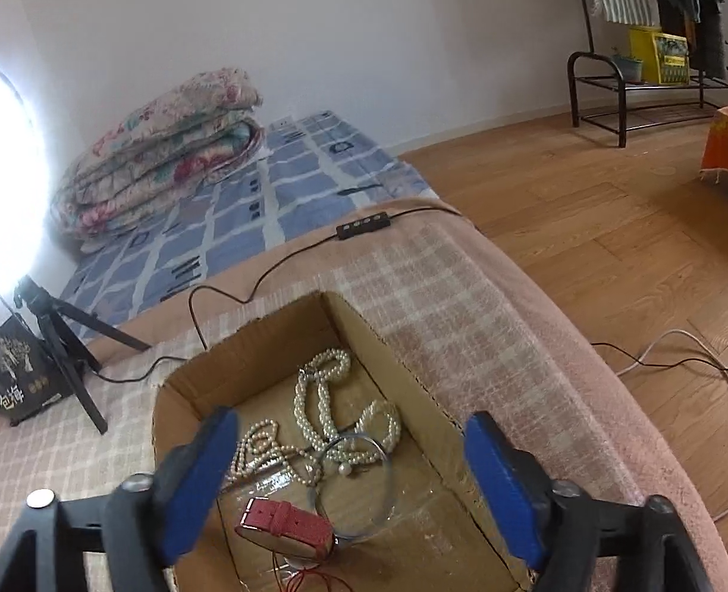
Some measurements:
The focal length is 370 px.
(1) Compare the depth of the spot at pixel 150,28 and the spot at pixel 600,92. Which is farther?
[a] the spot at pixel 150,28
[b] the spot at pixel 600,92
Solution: b
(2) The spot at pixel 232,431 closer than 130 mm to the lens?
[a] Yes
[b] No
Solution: a
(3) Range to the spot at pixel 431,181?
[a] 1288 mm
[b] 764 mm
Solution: a
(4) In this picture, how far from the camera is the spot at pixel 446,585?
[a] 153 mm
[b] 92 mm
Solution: a
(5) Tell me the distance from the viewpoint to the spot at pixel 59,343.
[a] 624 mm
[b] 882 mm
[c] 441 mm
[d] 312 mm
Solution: d
